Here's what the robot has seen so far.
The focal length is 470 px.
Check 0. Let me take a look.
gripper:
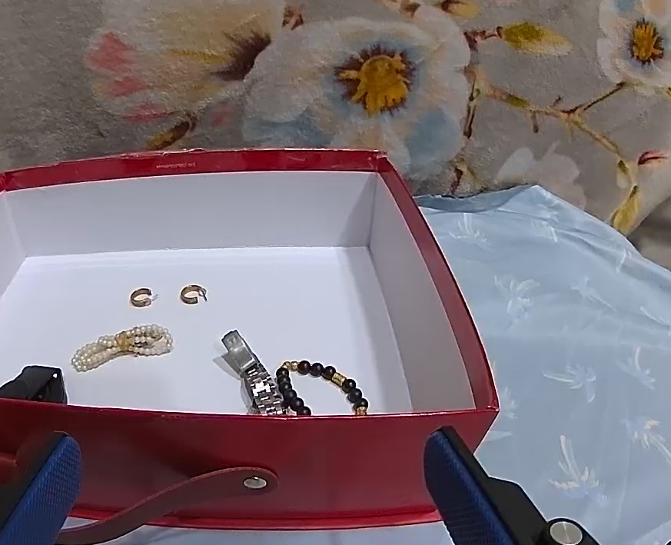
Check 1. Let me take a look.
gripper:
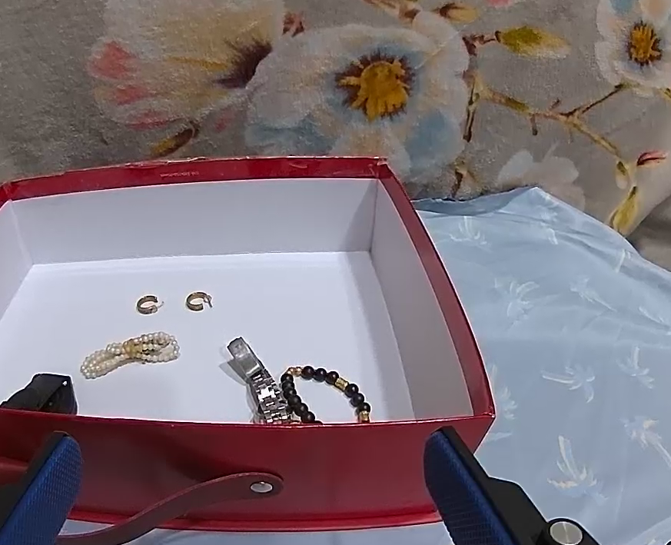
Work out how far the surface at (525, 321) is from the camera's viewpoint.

37.8 cm.

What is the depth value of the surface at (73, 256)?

38.0 cm.

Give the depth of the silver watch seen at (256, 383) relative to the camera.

28.5 cm.

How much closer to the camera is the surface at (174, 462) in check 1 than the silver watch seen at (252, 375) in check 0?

10.1 cm.

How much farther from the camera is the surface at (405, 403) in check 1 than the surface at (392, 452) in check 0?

11.0 cm.

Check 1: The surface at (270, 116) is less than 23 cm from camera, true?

No.

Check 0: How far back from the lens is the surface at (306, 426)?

16.4 cm.

